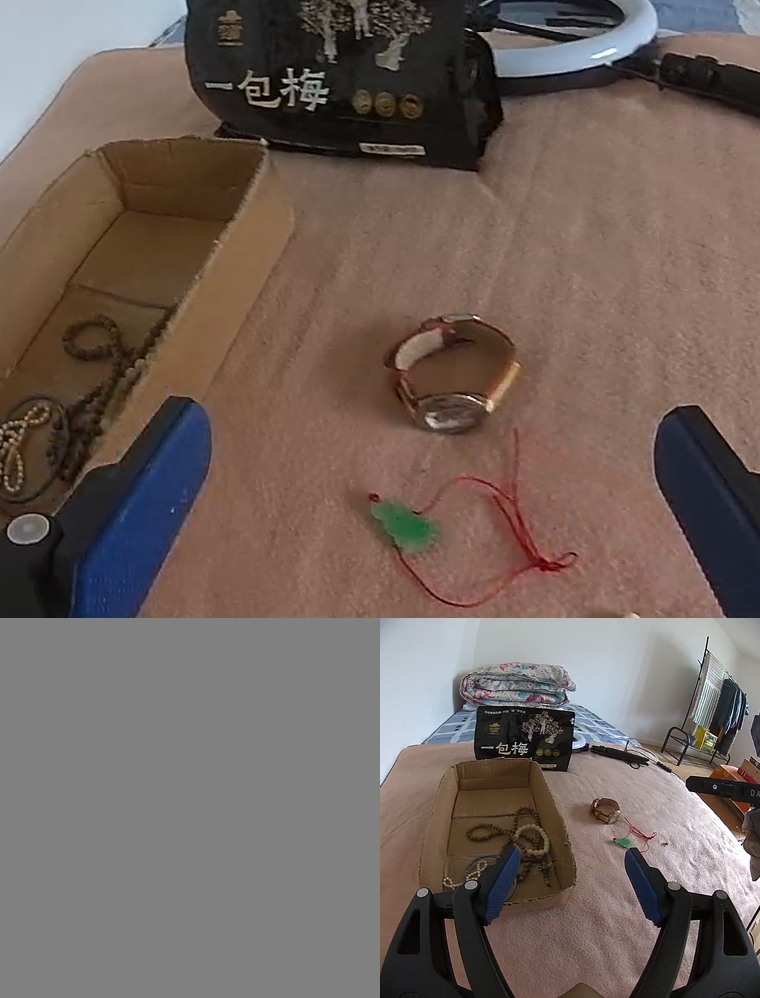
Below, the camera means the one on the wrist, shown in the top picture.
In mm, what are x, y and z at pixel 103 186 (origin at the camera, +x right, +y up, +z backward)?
(-210, 87, -428)

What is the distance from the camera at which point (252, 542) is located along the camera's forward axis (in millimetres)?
269

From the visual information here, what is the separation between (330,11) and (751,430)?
0.352 meters

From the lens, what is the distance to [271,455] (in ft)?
0.973

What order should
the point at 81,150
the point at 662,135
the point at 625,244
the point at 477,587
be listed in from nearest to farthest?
the point at 477,587 → the point at 625,244 → the point at 662,135 → the point at 81,150

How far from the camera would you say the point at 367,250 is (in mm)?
375

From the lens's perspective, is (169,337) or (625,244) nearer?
(169,337)

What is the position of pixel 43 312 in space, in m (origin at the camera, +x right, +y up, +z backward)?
(-0.238, -0.009, -0.391)

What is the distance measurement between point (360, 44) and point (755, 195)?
0.906ft

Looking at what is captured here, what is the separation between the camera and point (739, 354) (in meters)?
0.269

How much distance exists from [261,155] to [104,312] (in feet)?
0.492

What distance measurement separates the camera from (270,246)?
0.370 metres

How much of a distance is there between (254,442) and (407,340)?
3.65 inches

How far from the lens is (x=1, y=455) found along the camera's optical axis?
1.033 ft

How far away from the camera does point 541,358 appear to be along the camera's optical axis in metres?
0.299

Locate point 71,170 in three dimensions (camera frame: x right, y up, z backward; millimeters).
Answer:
(-225, 93, -402)

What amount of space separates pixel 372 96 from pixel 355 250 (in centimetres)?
10.7

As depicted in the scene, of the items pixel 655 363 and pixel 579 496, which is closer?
pixel 579 496

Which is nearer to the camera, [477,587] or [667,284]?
[477,587]

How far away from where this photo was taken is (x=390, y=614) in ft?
0.774

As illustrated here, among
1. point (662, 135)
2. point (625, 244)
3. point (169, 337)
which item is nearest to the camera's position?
point (169, 337)

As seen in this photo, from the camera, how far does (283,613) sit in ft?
0.801

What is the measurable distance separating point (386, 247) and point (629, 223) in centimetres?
14.7
